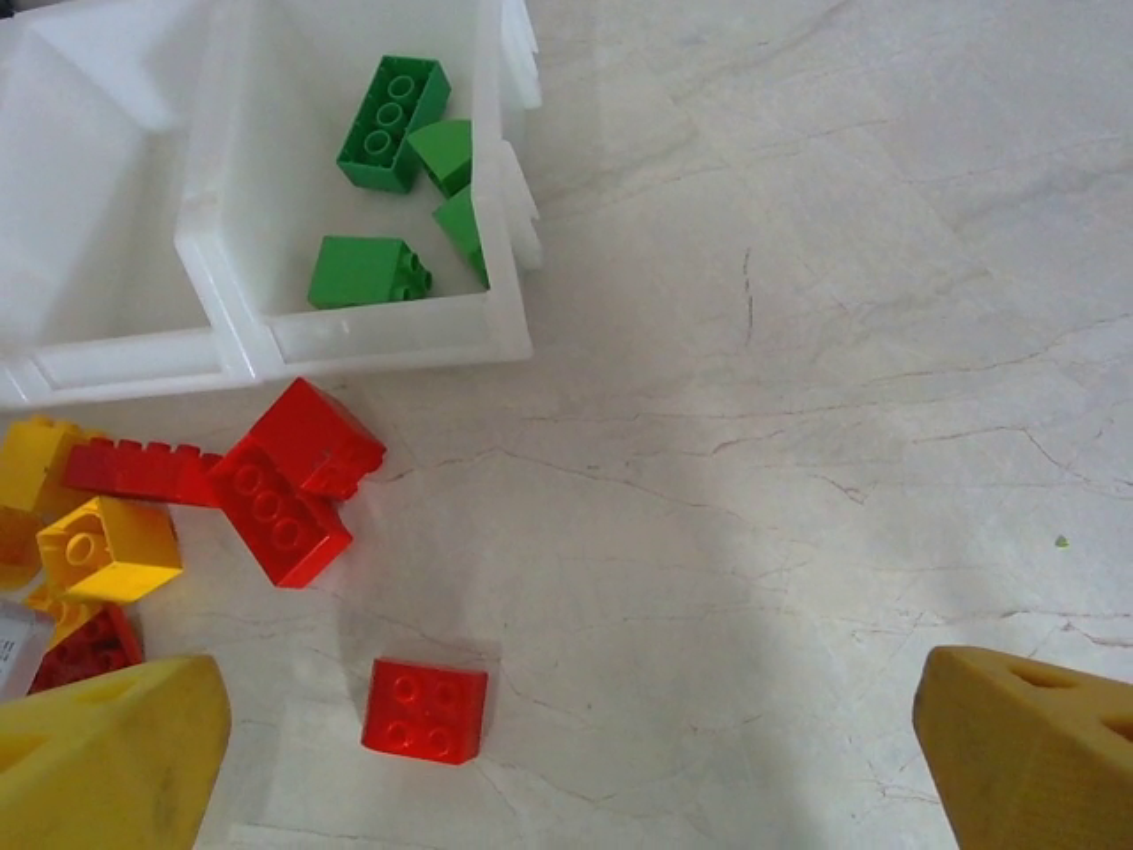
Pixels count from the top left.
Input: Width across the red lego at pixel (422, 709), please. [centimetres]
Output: Measured across, the red lego at pixel (422, 709) comes to 4.2 centimeters.
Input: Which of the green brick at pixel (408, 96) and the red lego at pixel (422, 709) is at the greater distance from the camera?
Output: In terms of distance to the camera, between the green brick at pixel (408, 96) and the red lego at pixel (422, 709) the larger belongs to the green brick.
